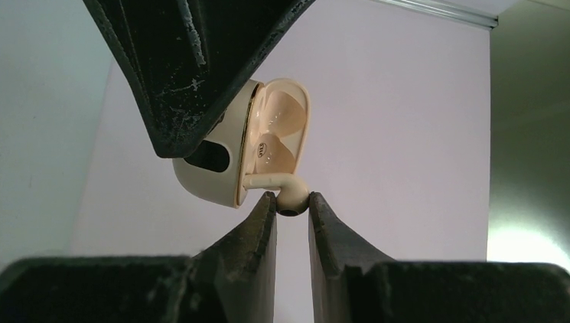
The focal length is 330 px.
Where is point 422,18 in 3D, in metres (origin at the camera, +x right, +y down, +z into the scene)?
(0.349, -0.361, 0.813)

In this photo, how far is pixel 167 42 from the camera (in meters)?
0.09

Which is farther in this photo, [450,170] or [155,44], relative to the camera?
[450,170]

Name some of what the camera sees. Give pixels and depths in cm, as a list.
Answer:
- cream earbud (291, 194): 13.6 cm

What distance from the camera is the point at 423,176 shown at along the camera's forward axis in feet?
2.49

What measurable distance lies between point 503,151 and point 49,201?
1229 millimetres

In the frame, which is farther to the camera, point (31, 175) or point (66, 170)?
point (66, 170)

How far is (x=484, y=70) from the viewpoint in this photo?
82.4 cm

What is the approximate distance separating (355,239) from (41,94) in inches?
21.90

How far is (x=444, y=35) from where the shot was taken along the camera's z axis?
0.82 metres

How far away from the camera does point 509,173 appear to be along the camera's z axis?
3.463ft

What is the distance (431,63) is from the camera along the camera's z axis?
2.626ft

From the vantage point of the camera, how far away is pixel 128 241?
67.5 centimetres

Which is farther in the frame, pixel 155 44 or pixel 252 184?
pixel 252 184

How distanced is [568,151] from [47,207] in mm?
1475

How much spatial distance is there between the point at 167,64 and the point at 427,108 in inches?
31.08

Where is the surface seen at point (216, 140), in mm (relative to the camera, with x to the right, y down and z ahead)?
(-25, -8, 122)

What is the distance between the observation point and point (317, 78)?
2.472 ft
